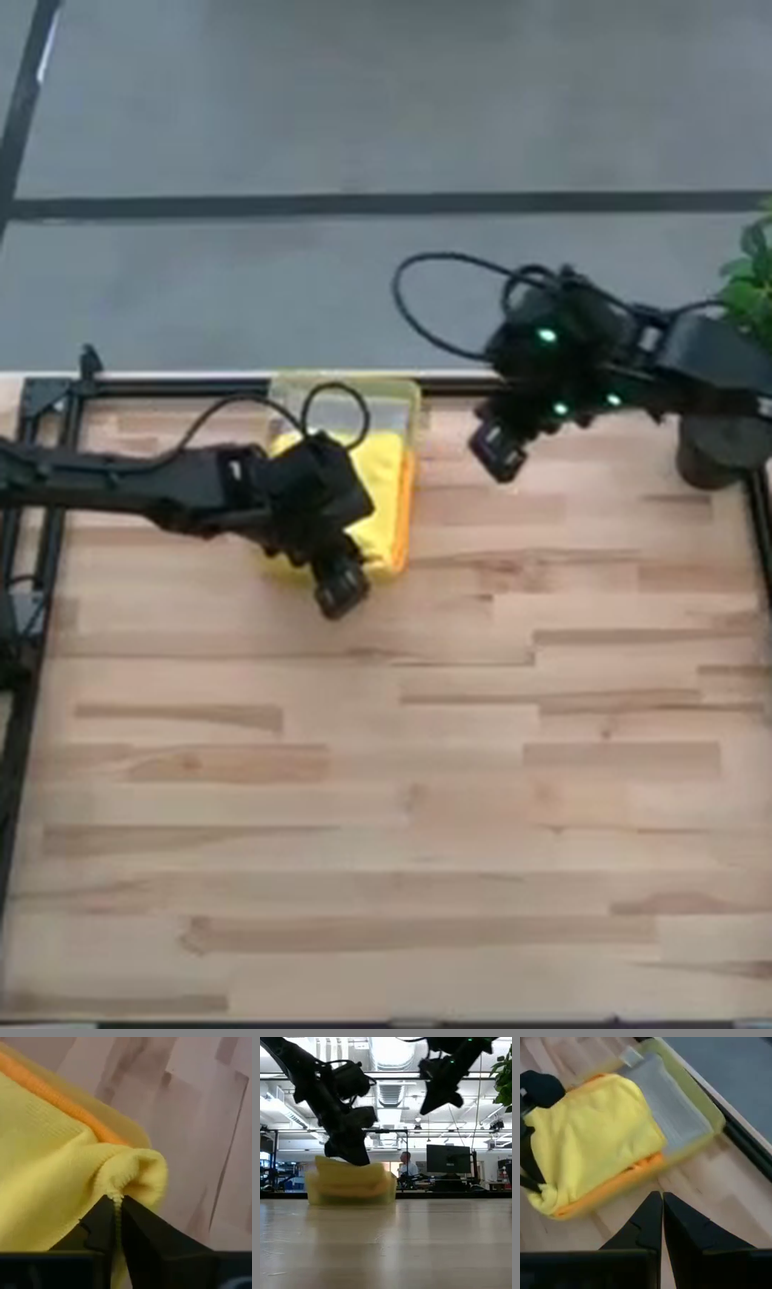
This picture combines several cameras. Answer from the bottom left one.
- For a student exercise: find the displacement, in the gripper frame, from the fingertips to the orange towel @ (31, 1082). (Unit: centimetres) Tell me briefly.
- Move the gripper 4.8 centimetres to the left, 5.6 centimetres up and 4.5 centimetres forward.
